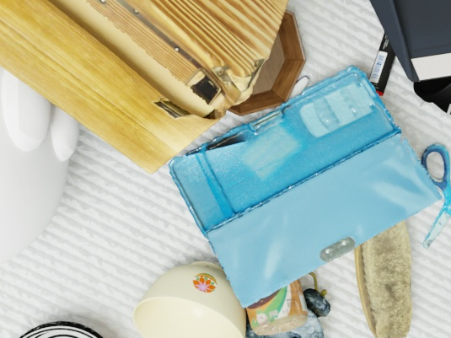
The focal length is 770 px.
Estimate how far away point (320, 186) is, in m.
0.77
